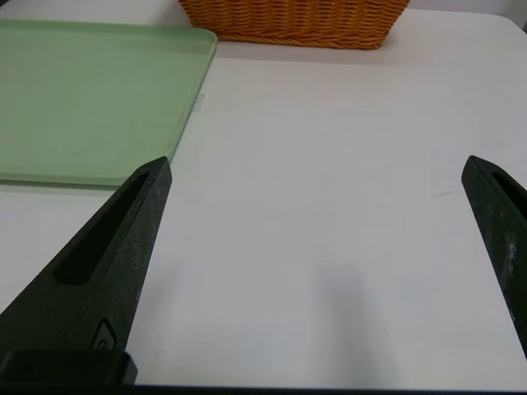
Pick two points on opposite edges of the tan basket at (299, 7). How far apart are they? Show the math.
Real span: about 23.8 cm
Edges: (184, 9), (403, 9)
Apparent span = 403 - 184 = 219 px
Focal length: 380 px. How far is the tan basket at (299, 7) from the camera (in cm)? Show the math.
Distance = focal length * real span / apparent span = 380 * 23.8 / 219 = 41.3 cm
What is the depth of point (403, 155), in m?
0.297
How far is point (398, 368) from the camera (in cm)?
17.7
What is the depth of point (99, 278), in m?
0.073
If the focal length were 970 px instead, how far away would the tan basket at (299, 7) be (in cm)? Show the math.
Distance = focal length * real span / apparent span = 970 * 23.8 / 219 = 105.4 cm
